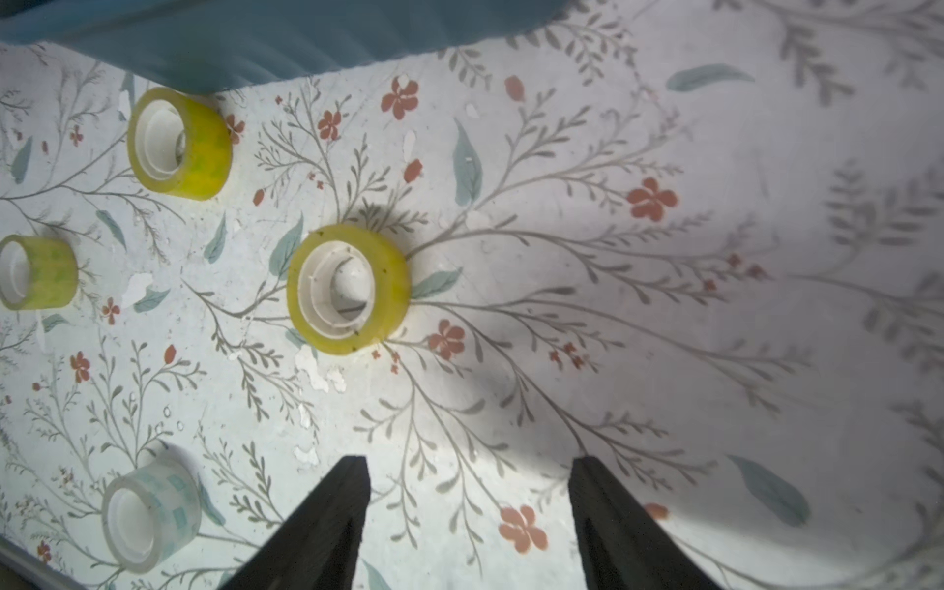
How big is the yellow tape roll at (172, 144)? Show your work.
True size ≈ 5.1 cm
Edges: (128, 133), (232, 154)
Size in the image = √((232 - 128)² + (154 - 133)²) = 106 px
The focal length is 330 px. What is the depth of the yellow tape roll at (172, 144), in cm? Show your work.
Distance = focal length × true size / size in the image = 330 × 5.1 / 106 = 15.9 cm
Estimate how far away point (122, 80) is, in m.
0.191
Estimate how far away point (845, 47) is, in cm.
9.7
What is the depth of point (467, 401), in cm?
13.4
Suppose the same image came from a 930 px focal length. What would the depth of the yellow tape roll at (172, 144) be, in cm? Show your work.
Distance = focal length × true size / size in the image = 930 × 5.1 / 106 = 44.7 cm
